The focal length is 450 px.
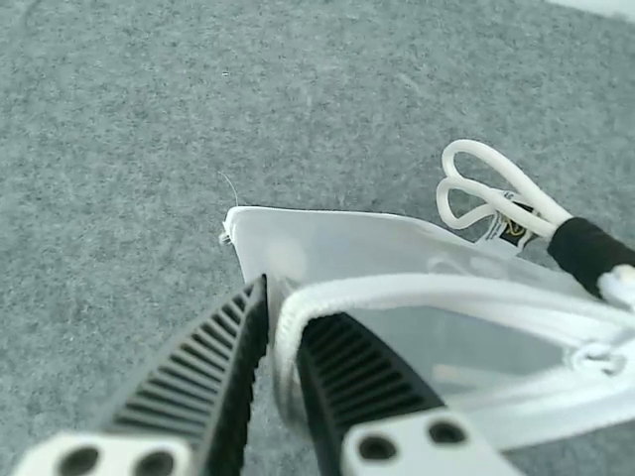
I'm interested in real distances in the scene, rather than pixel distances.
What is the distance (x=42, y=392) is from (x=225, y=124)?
0.24 meters

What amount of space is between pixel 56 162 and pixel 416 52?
1.088ft

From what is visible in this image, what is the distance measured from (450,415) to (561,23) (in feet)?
1.69

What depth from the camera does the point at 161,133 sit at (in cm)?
36.9

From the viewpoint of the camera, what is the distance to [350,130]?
1.271 ft

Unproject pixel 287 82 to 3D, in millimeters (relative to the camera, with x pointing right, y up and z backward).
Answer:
(-28, 141, -400)

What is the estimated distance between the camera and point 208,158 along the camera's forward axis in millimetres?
364

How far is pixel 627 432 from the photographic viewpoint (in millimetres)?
313

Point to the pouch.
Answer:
[397, 257]

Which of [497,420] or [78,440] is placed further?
[497,420]

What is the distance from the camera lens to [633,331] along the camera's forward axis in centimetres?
12.6

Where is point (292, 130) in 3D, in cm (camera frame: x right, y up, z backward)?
(-2.2, 9.4, -38.1)

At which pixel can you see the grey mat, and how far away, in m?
[129, 119], 0.372 m

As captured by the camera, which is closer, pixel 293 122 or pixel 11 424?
pixel 11 424

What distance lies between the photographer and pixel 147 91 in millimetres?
383

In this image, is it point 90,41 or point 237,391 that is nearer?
point 237,391

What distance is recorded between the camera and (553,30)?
0.46 meters

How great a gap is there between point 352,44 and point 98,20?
0.764 feet

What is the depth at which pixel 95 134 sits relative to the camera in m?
0.36
